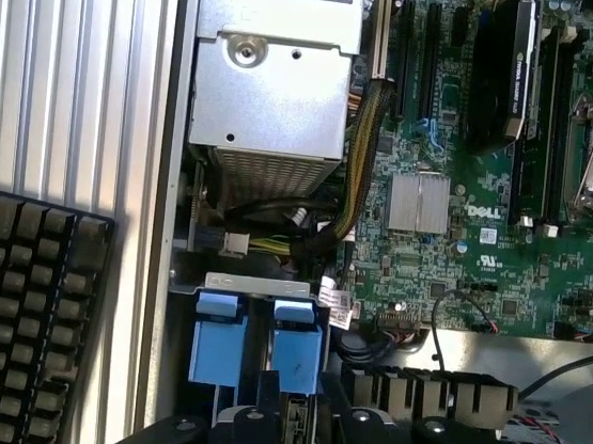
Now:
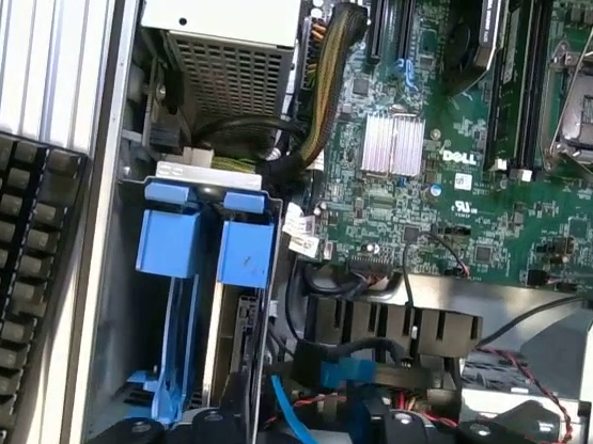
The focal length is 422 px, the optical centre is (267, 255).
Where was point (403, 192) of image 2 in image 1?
[429, 249]
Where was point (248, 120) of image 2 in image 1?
[282, 202]
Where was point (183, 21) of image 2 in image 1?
[230, 137]
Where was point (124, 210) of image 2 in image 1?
[173, 319]
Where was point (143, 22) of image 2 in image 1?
[191, 140]
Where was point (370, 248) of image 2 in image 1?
[398, 307]
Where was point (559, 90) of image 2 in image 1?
[581, 141]
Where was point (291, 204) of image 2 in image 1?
[324, 278]
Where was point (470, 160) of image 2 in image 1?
[495, 214]
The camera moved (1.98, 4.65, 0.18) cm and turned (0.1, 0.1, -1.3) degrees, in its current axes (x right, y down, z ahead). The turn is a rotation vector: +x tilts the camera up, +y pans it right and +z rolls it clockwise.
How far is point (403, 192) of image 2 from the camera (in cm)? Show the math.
Same point in image 1: (429, 249)
Lens distortion: small
Corrected for the turn = (429, 249) rotated by (-0.1, -0.1, 1.3) degrees = (428, 253)
Shift in y = 253 − 192 = 61 px
Pixels from centre = 253 − 255 = -2 px
Depth = (focal length × move down − pixels from centre × move ahead) / shift = (422 × 4.65 − (-2) × 0.18) / 61 = (1962.3 − (-0.36)) / 61 = 1962.66 / 61 = 32.2 cm
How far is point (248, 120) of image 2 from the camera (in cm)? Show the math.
Same point in image 1: (282, 202)
Lens distortion: small
Corrected for the turn = (282, 202) rotated by (-0.1, -0.1, 1.3) degrees = (282, 203)
Shift in y = 203 − 120 = 83 px
Pixels from centre = 203 − 255 = -52 px
Depth = (focal length × move down − pixels from centre × move ahead) / shift = (422 × 4.65 − (-52) × 0.18) / 83 = (1962.3 − (-9.36)) / 83 = 1971.66 / 83 = 23.8 cm
